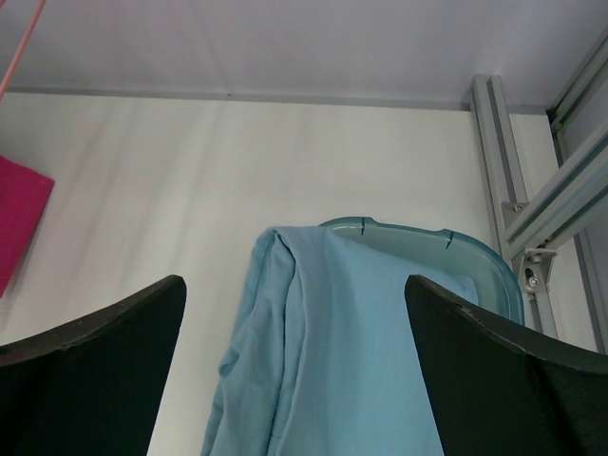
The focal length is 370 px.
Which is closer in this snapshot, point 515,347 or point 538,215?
point 515,347

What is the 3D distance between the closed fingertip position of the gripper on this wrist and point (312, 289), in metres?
0.207

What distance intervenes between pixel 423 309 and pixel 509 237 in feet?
1.244

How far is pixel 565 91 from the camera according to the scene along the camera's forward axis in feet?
1.920

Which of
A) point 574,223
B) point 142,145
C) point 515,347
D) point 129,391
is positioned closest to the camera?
point 515,347

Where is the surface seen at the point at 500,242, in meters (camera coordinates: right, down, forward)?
(0.254, 0.015, 0.479)

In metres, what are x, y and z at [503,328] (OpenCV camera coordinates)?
(0.049, 0.024, 0.091)

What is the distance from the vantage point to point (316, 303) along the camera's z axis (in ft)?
1.149

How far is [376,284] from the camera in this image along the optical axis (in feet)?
1.273

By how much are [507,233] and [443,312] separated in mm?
398

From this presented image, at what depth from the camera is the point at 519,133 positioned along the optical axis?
57.9 centimetres

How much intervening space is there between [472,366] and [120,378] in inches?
3.55

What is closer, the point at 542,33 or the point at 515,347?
the point at 515,347

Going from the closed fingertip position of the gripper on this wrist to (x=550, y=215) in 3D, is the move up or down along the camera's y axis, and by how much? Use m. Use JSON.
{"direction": "up", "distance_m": 0.036}

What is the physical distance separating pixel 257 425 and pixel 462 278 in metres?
0.281

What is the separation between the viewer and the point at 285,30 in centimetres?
56.4

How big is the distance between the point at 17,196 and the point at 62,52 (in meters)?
0.276

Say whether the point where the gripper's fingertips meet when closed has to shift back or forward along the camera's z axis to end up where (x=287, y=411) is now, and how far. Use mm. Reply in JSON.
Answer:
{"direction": "forward", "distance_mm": 171}

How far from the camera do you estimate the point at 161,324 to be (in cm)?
12.4

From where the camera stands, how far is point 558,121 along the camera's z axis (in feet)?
1.992

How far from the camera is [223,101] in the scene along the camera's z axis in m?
0.659

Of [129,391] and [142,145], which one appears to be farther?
[142,145]

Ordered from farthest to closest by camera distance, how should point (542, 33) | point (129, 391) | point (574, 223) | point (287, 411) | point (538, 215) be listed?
point (542, 33), point (538, 215), point (574, 223), point (287, 411), point (129, 391)

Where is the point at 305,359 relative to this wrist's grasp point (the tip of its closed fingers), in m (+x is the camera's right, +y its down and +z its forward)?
(0.005, 0.091, 0.174)

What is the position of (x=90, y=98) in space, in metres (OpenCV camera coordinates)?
(-0.398, -0.248, 0.688)

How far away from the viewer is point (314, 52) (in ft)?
1.938

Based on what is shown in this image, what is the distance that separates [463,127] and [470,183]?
0.108 metres
